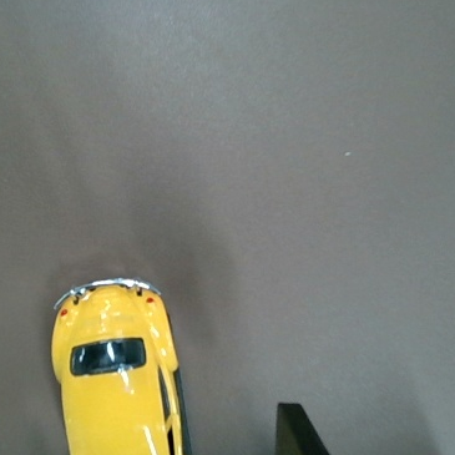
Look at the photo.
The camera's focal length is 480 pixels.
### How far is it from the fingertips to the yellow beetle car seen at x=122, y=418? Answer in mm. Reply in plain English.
Straight-line range from the fingertips to the yellow beetle car seen at x=122, y=418: 7 millimetres.

